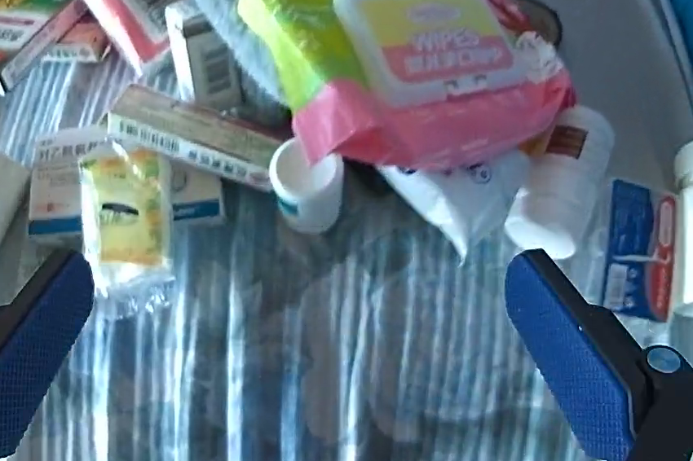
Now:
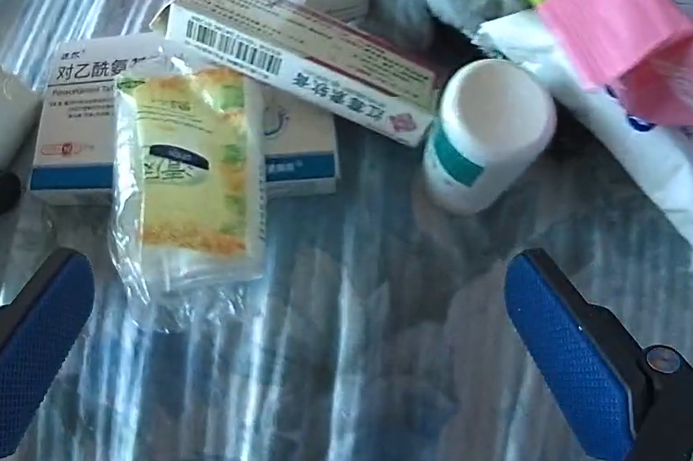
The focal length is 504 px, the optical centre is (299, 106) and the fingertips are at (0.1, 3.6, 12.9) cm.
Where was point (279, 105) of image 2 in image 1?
[183, 171]
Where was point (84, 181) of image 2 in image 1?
[63, 227]
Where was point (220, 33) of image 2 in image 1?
[140, 129]
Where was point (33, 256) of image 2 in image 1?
[31, 270]
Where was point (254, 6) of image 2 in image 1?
[161, 108]
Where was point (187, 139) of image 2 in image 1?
[124, 197]
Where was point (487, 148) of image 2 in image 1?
[294, 194]
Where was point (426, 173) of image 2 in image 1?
[279, 208]
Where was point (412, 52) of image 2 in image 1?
[269, 128]
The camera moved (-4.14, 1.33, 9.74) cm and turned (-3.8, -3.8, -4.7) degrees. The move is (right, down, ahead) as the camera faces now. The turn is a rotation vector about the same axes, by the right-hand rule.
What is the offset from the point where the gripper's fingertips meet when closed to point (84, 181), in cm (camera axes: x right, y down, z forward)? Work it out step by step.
Match in image 1: (63, 227)
Lens distortion: too large to triangulate
Depth ≈ 17.7 cm
Right of the camera ≈ -8.2 cm
Down from the camera ≈ 2.8 cm
Offset = (right, down, depth) - fingertips = (-8.2, 2.8, 17.7) - (0.1, 3.6, 12.9) = (-8.3, -0.8, 4.8) cm
Between the fingers? no
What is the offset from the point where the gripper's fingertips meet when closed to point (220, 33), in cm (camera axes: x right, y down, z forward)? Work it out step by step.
Match in image 1: (140, 129)
Lens distortion: small
Without the rotation = (140, 129) rotated by (3.8, 3.8, 4.7) degrees = (176, 84)
Shift in y = 84 - 33 = 51 px
Pixels from centre = 84 - 106 = -22 px
Depth = (focal length × move down - pixels from centre × move ahead) / shift = (504 × 1.33 - (-22) × 9.74) / 51 = (670.32 - (-214.28)) / 51 = 884.6 / 51 = 17.3 cm
Right of the camera = (x - centre x) × depth / focal length = (220 - 299) × 17.3 / 504 = -2.7 cm
Down from the camera = (y - centre y) × depth / focal length = (33 - 106) × 17.3 / 504 = -2.5 cm
Offset = (right, down, depth) - fingertips = (-2.7, -2.5, 17.3) - (0.1, 3.6, 12.9) = (-2.8, -6.1, 4.4) cm
Between the fingers? no
